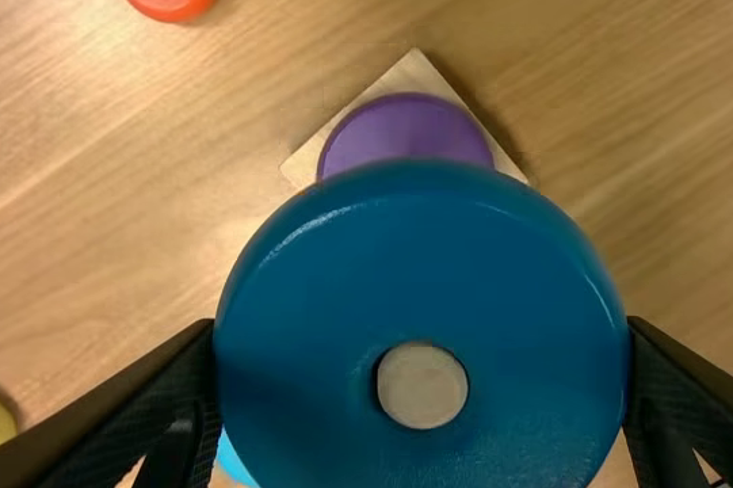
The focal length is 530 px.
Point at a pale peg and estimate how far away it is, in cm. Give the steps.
Position in the image: (422, 385)
Endpoints: (377, 385), (468, 385)
Size in pixels = 468 - 377 = 91 px
True size ≈ 1.4 cm
Distance from the camera = focal length · true size / size in pixels = 530 · 1.4 / 91 = 8.2 cm
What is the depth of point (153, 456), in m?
0.07
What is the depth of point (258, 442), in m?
0.08
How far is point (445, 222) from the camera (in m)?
0.08
